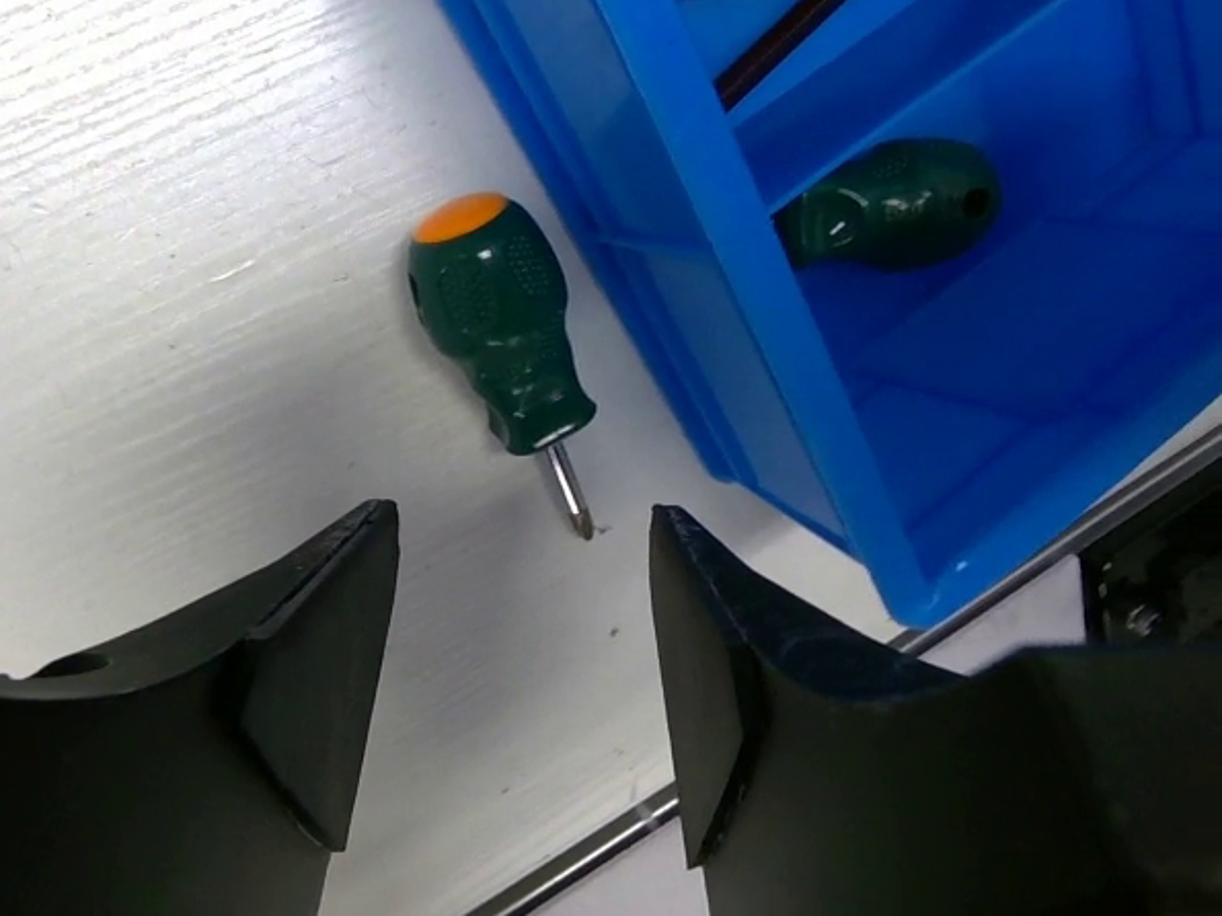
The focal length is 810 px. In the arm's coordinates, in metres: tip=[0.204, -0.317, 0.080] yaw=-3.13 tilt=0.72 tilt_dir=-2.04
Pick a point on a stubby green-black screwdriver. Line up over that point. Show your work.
Stubby green-black screwdriver: pixel (485, 270)
Spot straight below the gripper: (434, 435)
Error right in the image: about 0.005 m
Error up in the image: about 0.043 m
Image right, in the arm's axes = (cos(yaw), sin(yaw)) = (cos(-3.13), sin(-3.13)) = (-1.000, -0.012)
Image up, in the arm's axes = (-sin(yaw), cos(yaw)) = (0.012, -1.000)
Move = error right * image right + error up * image up = 0.005 * (-1.000, -0.012) + 0.043 * (0.012, -1.000) = (-0.004, -0.043) m
Goal = tip + move = (0.204, -0.317) + (-0.004, -0.043) = (0.200, -0.360) m
Length of the move = sqrt((-0.004)^2 + (-0.043)^2) = 0.043 m
Lined up before moving (within 0.02 m)? 0.043 >= 0.02, so no
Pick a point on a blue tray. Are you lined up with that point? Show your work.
Blue tray: pixel (937, 417)
Spot straight below the gripper: (434, 435)
Error right in the image: about 0.123 m
Error up in the image: about 0.004 m
Image right, in the arm's axes = (cos(yaw), sin(yaw)) = (cos(-3.13), sin(-3.13)) = (-1.000, -0.012)
Image up, in the arm's axes = (-sin(yaw), cos(yaw)) = (0.012, -1.000)
Move = error right * image right + error up * image up = 0.123 * (-1.000, -0.012) + 0.004 * (0.012, -1.000) = (-0.123, -0.005) m
Goal = tip + move = (0.204, -0.317) + (-0.123, -0.005) = (0.081, -0.322) m
Length of the move = sqrt((-0.123)^2 + (-0.005)^2) = 0.123 m
Lined up (within 0.02 m)? 0.123 >= 0.02, so no
